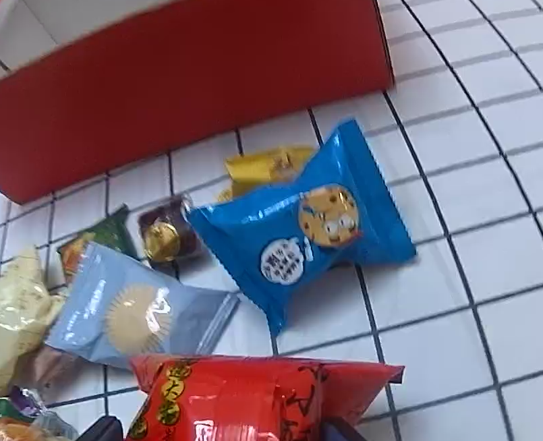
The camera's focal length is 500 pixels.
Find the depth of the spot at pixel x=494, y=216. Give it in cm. about 23.3 cm
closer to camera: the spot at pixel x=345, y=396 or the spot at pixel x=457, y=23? the spot at pixel x=345, y=396
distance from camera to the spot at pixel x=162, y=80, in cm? about 26.9 cm
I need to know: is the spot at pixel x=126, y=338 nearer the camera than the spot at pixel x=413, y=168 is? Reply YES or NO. YES
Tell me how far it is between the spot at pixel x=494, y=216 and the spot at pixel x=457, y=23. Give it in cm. about 15.9 cm
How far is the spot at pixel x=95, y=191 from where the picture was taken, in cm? about 32.7 cm
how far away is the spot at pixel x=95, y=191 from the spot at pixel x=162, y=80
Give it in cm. about 10.1 cm
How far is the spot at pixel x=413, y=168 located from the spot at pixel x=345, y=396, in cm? about 15.5 cm
